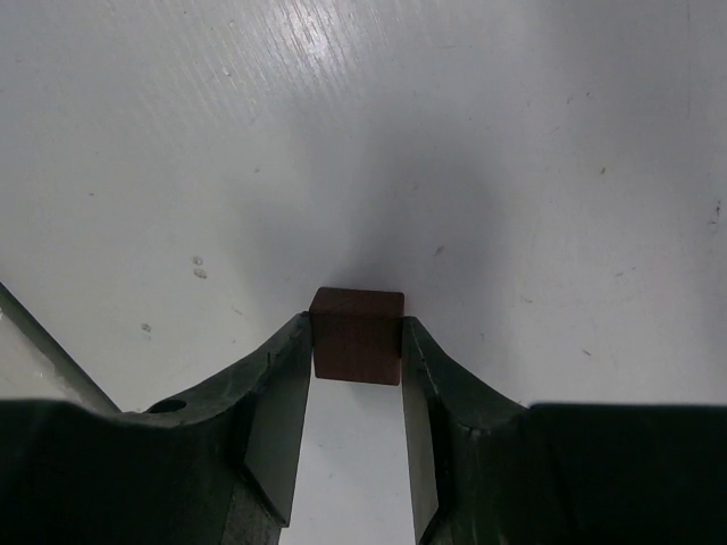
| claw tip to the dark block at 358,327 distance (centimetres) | 0.8 |
